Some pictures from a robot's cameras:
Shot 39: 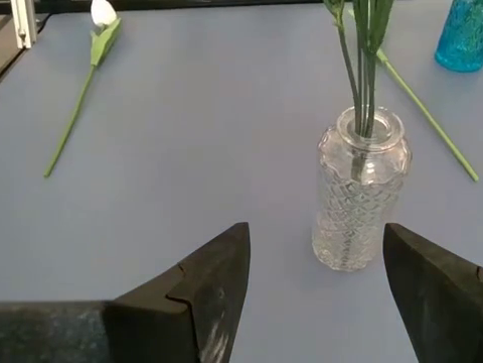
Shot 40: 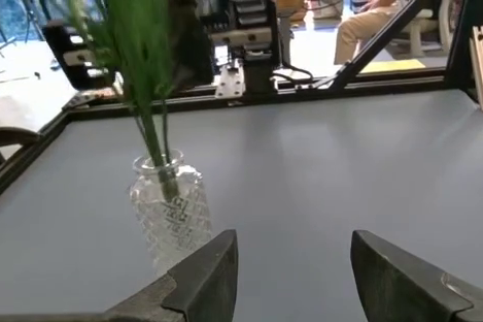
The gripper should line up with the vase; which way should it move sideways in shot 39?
Right
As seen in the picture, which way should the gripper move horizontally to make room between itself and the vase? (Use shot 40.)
Right
